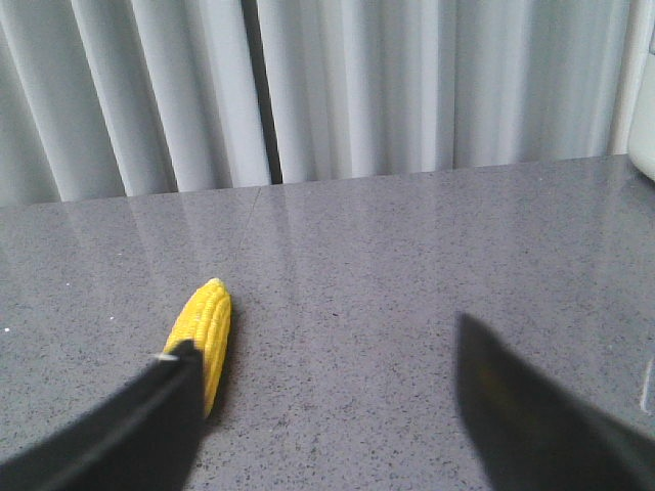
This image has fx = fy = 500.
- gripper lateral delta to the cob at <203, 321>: 10.6 cm to the left
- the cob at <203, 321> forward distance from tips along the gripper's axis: 27.1 cm
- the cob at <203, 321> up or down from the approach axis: down
